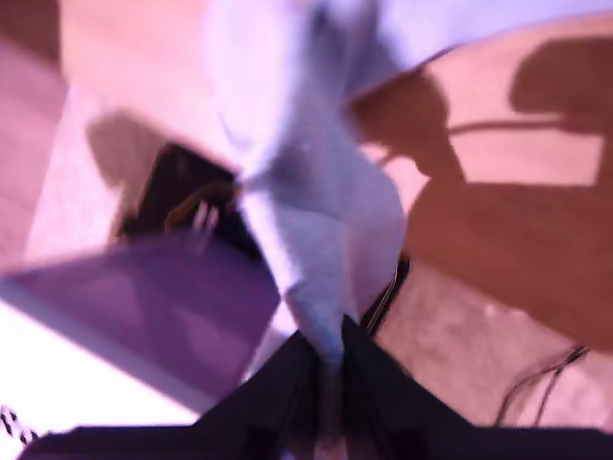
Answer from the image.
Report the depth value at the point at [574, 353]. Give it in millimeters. 968 mm
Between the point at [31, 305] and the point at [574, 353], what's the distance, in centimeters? 100.8 cm
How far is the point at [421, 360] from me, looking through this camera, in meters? 1.048 m
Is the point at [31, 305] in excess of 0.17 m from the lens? yes
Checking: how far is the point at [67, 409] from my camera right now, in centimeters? 30.2 cm
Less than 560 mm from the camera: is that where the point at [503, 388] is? no
